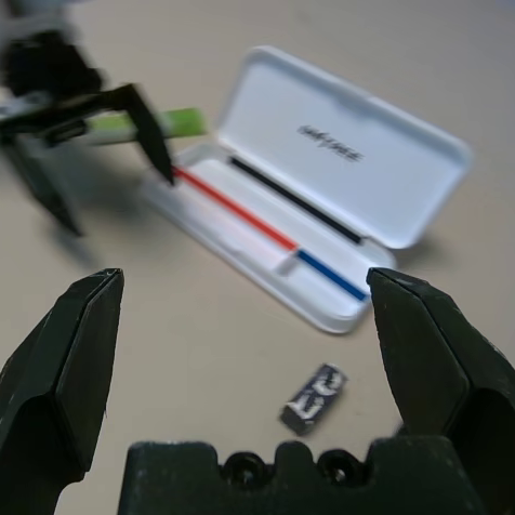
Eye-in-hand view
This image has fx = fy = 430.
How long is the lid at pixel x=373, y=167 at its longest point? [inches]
Probably 7.3 inches.
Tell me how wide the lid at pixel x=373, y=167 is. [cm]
It measures about 8.9 centimetres.
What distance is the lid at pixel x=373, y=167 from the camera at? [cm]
That's 31.3 centimetres.
